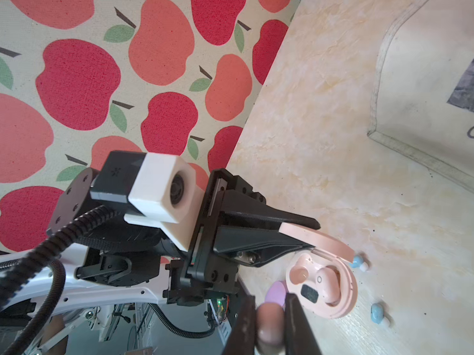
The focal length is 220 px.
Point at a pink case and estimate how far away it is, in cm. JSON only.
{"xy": [331, 254], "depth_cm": 14.0}
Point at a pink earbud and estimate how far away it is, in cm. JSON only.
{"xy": [327, 281], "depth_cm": 15.1}
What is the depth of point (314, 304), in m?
0.16
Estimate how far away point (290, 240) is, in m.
0.16
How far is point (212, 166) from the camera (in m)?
0.74
